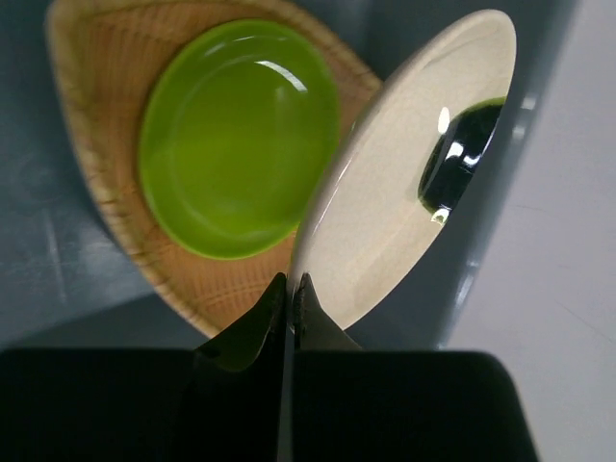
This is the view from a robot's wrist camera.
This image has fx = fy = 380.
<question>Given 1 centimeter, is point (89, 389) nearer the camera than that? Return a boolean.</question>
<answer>false</answer>
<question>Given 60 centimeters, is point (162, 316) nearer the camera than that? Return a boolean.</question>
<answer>true</answer>
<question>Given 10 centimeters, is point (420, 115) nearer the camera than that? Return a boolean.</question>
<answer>false</answer>
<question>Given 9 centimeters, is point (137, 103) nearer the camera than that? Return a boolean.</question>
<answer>false</answer>
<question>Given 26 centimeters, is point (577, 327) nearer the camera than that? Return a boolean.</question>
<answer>false</answer>
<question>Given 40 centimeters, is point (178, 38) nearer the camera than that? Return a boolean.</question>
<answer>true</answer>
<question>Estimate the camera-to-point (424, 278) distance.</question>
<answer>31.3 centimeters</answer>
